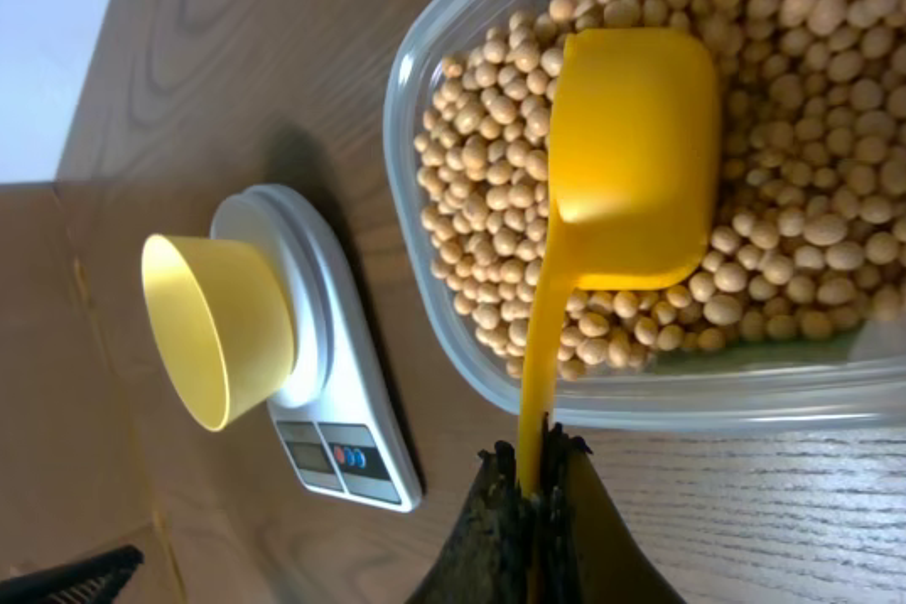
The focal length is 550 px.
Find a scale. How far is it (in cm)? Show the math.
Location: (329, 409)
Opposite edges: (259, 186), (363, 503)
Span in pixels = √((363 - 259)² + (503 - 186)²) = 334 px
Actual span ≈ 21.7 cm
Distance = focal length · actual span / span in pixels = 550 · 21.7 / 334 = 35.7 cm
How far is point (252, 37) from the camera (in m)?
0.354
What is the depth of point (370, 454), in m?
0.334
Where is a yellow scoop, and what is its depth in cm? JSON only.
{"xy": [633, 132], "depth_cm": 10.9}
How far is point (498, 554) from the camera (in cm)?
6.2
